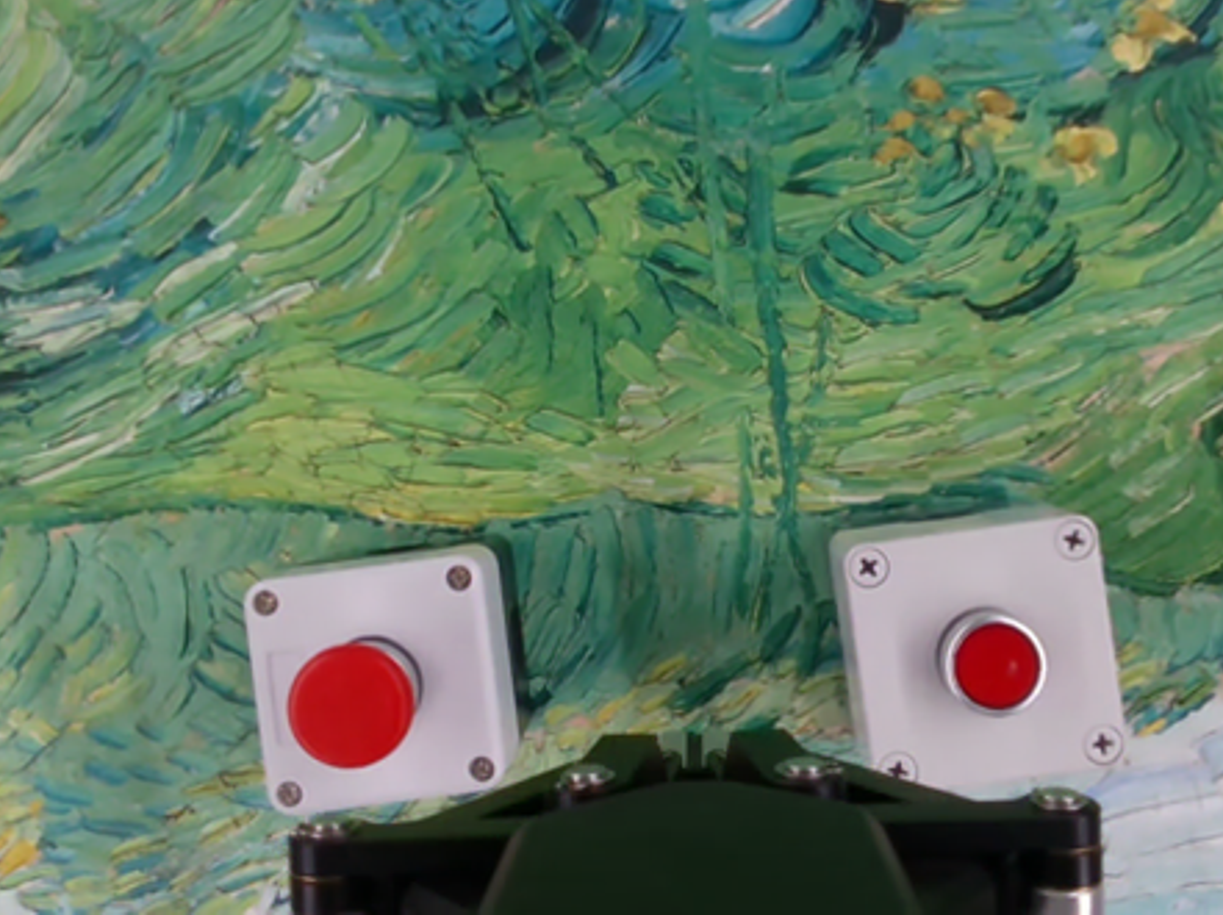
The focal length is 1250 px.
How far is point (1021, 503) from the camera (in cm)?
44.4
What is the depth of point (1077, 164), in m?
0.44
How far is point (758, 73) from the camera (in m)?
0.44
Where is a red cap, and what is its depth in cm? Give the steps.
Pixel: (350, 702)
Edge pixels: (289, 704), (414, 704)
Size in pixels = 414 - 289 = 125 px
Real size ≈ 3.4 cm
Depth = focal length * real size / size in pixels = 1250 * 3.4 / 125 = 34.0 cm
